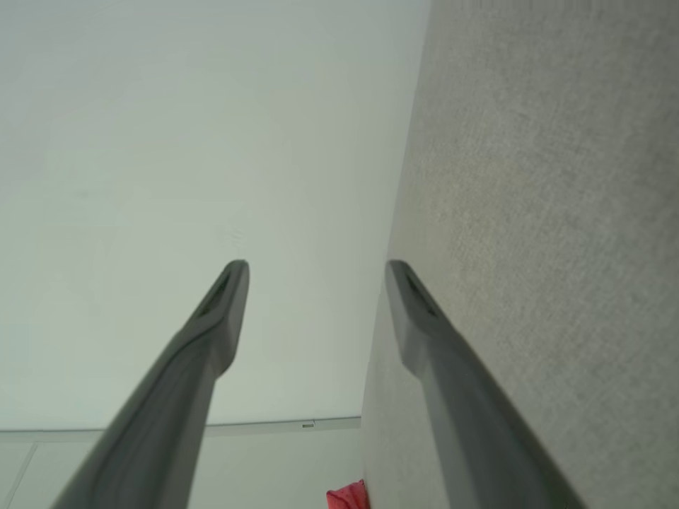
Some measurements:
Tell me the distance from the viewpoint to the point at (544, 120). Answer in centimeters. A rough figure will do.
17

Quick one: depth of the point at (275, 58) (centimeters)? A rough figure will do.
50

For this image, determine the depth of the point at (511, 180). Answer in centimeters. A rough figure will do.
20

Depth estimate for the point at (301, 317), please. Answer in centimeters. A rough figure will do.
81

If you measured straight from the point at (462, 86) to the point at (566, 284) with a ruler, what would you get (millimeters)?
161

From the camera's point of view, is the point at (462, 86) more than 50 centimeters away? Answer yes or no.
No.

